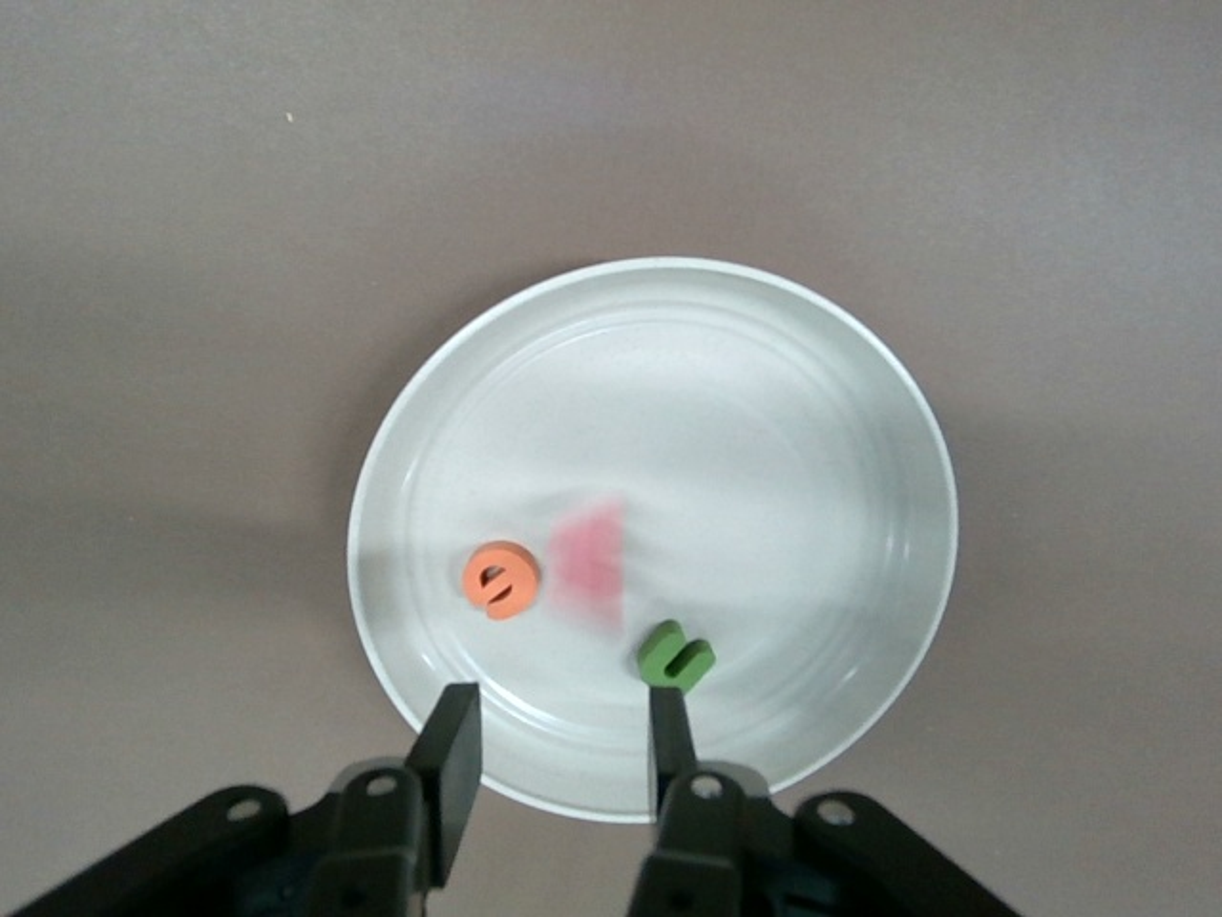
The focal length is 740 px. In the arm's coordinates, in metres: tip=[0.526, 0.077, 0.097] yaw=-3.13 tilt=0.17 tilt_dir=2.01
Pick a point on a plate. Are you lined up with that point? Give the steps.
Plate: pixel (694, 421)
Where the gripper would land: (561, 560)
Error right in the picture ≈ 0.046 m
Error up in the picture ≈ 0.047 m
Picture right, in the arm's axes = (cos(yaw), sin(yaw)) = (cos(-3.13), sin(-3.13)) = (-1.000, -0.012)
Picture up, in the arm's axes = (-sin(yaw), cos(yaw)) = (0.012, -1.000)
Move = error right × picture right + error up × picture up = 0.046 × (-1.000, -0.012) + 0.047 × (0.012, -1.000) = (-0.045, -0.048) m
New position = tip + move = (0.526, 0.077) + (-0.045, -0.048) = (0.481, 0.029) m
Length of the move = √((-0.045)² + (-0.048)²) = 0.066 m
Lined up (within 0.02 m)? 0.066 ≥ 0.02, so no
